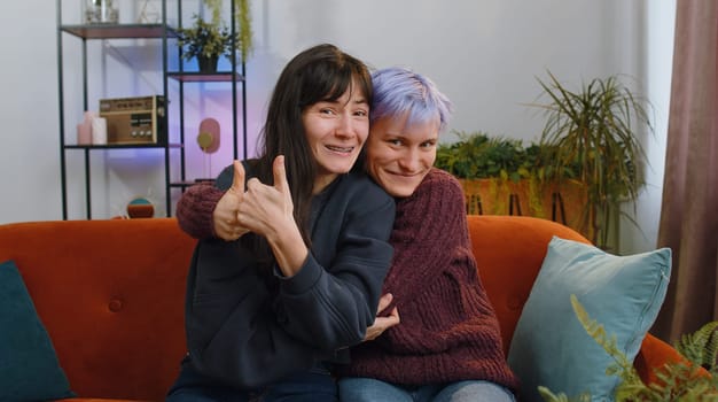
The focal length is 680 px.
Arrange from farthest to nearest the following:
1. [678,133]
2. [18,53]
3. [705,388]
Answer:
[18,53] > [678,133] > [705,388]

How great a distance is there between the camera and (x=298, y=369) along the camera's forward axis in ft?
4.35

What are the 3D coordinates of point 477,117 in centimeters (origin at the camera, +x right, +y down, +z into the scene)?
(74, -52, 423)

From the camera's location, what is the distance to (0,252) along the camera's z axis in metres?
1.79

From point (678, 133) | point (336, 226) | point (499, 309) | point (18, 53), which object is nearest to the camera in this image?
point (336, 226)

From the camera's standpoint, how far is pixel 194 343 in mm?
1336

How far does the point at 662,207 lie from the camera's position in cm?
294

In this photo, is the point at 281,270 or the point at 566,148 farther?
the point at 566,148

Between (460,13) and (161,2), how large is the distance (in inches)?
75.2

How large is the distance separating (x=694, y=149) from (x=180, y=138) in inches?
121

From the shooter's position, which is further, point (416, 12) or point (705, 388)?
point (416, 12)

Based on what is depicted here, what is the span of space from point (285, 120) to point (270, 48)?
3113 mm

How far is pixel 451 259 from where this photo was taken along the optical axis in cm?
144

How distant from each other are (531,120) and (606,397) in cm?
305

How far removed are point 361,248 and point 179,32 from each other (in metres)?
3.26

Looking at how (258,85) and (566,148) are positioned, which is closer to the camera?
(566,148)

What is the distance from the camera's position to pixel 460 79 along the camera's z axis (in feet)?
13.9

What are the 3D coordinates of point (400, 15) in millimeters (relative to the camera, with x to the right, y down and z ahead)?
(262, -1160, 4262)

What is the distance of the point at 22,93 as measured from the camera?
407 cm

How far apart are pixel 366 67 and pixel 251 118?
9.97 feet

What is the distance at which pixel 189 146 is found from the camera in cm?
450

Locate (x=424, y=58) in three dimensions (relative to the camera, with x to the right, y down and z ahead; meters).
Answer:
(0.41, -0.90, 4.27)

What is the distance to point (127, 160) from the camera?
447 centimetres
